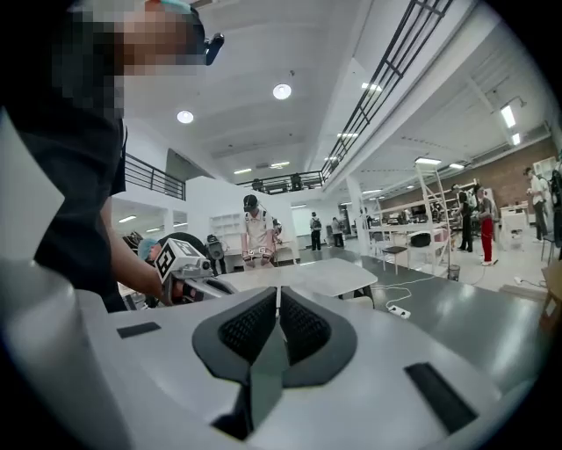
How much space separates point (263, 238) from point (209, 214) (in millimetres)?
3870

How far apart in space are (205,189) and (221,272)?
3156 mm

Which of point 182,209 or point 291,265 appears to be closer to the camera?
point 291,265

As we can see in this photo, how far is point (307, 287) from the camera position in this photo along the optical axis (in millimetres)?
679

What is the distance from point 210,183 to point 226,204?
115.1cm

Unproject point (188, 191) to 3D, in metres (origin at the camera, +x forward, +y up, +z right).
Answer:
(4.713, 1.315, -3.823)

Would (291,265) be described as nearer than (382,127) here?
Yes

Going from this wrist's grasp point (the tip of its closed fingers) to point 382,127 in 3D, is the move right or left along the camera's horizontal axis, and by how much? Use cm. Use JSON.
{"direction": "right", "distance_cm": 182.4}

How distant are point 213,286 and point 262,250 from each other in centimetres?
127.3

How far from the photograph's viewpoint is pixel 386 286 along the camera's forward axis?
61.48 inches

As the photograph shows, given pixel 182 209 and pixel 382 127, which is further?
pixel 182 209

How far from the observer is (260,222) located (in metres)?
1.57

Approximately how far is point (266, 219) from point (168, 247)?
1393mm

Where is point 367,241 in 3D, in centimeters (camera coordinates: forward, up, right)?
(344.9, -53.0, 251.5)

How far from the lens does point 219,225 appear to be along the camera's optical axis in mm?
4444

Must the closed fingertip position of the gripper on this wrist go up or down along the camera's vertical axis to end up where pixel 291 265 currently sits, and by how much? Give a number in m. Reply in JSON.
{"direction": "down", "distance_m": 0.353}

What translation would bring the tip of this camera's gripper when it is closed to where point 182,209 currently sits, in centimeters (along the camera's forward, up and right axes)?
(431.4, 57.7, -383.7)

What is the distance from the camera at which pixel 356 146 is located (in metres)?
2.62

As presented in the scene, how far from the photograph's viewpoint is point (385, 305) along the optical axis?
3.935ft

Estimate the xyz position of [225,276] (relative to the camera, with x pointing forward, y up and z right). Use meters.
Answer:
(1.134, -0.498, -0.524)

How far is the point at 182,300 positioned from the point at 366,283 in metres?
0.74

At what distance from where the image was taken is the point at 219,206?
14.790 ft

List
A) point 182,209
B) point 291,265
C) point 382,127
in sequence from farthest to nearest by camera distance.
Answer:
point 182,209
point 382,127
point 291,265

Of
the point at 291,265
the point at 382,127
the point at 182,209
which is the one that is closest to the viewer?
the point at 291,265

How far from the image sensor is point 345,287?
0.58 metres

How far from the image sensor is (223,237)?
441.4cm
